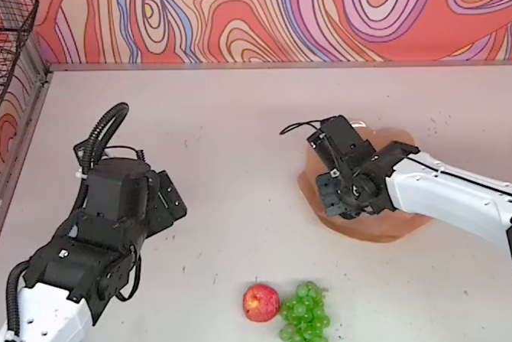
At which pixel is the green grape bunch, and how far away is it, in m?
(303, 314), 0.825 m
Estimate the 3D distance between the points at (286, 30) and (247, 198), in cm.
38.5
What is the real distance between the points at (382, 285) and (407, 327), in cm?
7.6
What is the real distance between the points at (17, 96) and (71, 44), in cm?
15.8
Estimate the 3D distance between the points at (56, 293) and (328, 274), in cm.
51.0
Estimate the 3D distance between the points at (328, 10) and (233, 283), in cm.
58.8
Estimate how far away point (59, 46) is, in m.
1.229
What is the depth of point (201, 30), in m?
1.215
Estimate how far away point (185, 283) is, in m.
0.930
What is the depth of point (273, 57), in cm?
126.7
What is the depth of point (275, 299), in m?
0.865
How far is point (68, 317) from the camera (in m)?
0.503
